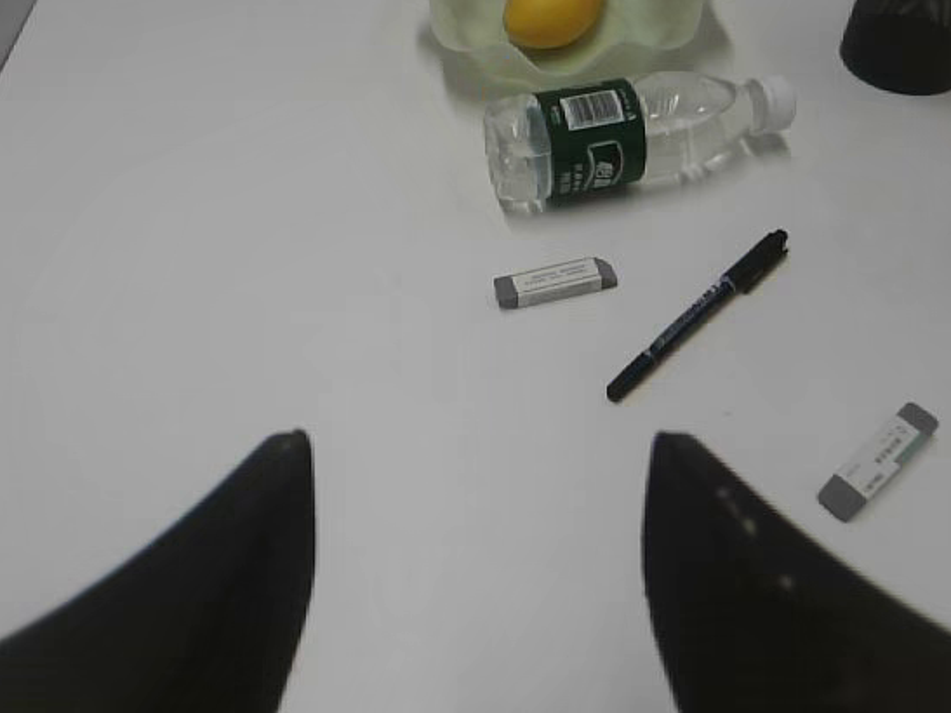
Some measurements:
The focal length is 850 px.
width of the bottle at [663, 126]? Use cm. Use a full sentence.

The physical width of the bottle at [663, 126] comes out to 5.9 cm.

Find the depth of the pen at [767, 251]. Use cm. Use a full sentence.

The pen at [767, 251] is at a depth of 44.7 cm.

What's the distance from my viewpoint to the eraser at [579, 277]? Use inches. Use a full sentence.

From the viewpoint of this photo, the eraser at [579, 277] is 17.4 in away.

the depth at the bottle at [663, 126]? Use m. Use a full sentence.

Along the camera's viewing axis, the bottle at [663, 126] is 0.471 m out.

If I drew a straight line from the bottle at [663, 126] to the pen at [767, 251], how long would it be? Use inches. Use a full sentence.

The vector from the bottle at [663, 126] to the pen at [767, 251] has a length of 3.5 in.

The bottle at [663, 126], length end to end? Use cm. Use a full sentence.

The estimated length of the bottle at [663, 126] is 17.4 cm.

